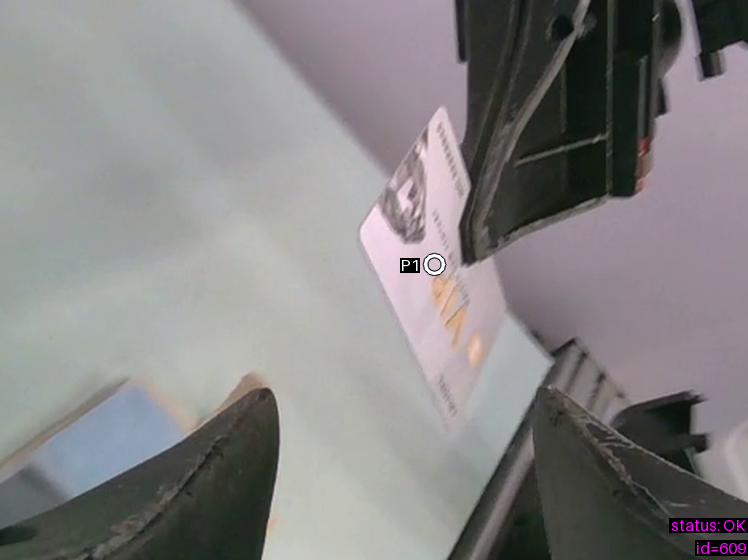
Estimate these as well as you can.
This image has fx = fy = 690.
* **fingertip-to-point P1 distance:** 6 cm
